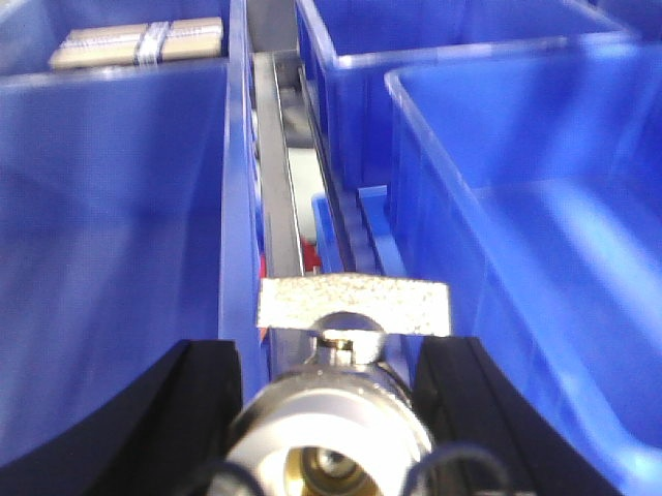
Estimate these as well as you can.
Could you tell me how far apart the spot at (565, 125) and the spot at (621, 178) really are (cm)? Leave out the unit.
11
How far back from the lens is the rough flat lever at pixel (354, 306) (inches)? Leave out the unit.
5
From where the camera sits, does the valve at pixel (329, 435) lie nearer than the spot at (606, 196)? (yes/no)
yes
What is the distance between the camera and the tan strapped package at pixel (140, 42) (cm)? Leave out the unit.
78
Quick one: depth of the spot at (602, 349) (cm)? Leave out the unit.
43
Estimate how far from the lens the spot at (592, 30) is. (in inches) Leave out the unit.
24
